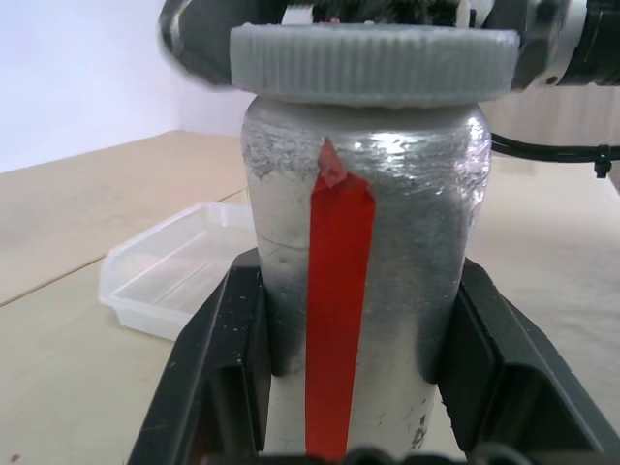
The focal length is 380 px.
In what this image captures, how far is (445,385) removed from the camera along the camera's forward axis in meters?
0.079

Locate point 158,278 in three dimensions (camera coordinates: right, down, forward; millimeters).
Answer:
(-102, 30, 253)

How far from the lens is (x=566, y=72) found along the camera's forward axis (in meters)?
0.206

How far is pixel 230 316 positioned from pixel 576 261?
313 mm

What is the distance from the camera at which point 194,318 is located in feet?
0.225

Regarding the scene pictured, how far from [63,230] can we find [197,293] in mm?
201

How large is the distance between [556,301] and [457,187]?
234 millimetres

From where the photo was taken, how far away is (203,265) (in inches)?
11.33

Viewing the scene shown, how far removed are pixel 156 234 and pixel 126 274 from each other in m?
0.034

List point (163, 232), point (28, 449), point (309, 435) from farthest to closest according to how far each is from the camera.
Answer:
point (163, 232), point (28, 449), point (309, 435)

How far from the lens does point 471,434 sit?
0.224 ft

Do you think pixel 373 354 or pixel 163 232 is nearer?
pixel 373 354

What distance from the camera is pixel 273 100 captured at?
0.199 feet

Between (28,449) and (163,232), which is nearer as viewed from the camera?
(28,449)

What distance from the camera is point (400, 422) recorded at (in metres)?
0.081

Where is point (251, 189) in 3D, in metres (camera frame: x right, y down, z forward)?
(-0.011, -0.008, 0.068)

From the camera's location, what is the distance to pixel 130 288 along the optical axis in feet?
0.759

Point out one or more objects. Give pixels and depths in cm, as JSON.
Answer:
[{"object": "box", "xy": [179, 275], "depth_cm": 26.9}, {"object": "jar", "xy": [361, 262], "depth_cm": 6.1}]
